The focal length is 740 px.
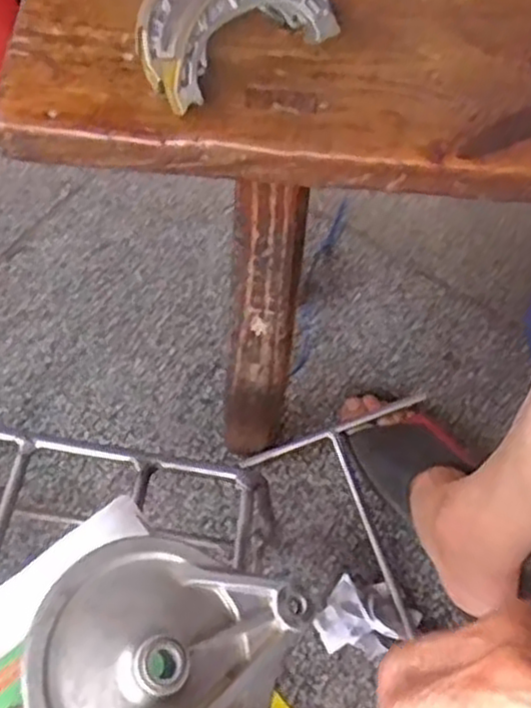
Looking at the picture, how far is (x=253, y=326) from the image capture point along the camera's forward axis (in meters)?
0.53

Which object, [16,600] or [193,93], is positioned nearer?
[193,93]

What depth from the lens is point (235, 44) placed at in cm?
41.2

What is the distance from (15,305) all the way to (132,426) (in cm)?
19.9

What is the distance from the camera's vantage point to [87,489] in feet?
2.29

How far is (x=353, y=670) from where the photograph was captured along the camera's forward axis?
2.100ft

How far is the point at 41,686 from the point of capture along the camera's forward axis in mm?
364

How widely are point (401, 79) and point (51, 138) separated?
0.19 metres

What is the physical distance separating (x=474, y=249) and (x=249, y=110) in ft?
1.75

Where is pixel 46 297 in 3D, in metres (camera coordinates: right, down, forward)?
(-0.242, -0.062, 0.800)

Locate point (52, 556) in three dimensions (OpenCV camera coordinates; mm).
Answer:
(-133, 126, 453)

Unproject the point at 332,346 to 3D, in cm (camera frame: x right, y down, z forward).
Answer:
(7.0, -0.7, 78.7)

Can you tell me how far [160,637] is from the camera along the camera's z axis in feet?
1.26

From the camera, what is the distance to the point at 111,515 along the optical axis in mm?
463

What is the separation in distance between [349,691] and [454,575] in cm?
13.5

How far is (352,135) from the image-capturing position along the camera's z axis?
15.03 inches

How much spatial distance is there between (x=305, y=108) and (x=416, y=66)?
7.0cm

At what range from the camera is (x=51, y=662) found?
36.9cm

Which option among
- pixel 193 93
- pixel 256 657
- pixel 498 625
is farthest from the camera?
pixel 256 657

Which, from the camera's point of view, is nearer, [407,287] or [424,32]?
[424,32]

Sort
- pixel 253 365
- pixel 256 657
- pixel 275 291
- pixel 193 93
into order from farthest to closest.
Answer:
pixel 253 365 > pixel 275 291 > pixel 256 657 > pixel 193 93

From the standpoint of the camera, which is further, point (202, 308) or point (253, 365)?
point (202, 308)

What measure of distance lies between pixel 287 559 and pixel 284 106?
16.95 inches
